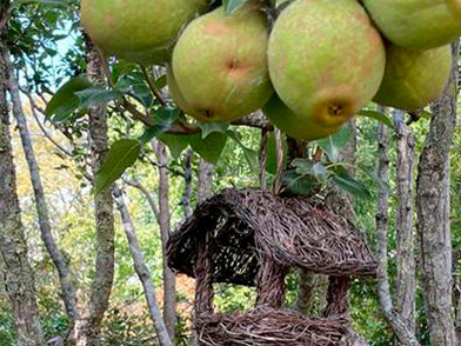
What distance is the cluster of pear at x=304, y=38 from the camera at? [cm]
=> ~85.6 centimeters.
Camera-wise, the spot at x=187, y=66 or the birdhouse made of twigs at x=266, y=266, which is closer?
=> The spot at x=187, y=66.
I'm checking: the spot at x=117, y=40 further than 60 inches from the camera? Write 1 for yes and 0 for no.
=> 0
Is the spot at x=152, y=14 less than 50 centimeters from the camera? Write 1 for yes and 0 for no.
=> 0
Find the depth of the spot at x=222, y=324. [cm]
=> ~132.2 centimeters.
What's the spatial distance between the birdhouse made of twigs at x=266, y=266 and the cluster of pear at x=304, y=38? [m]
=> ~0.543 meters.
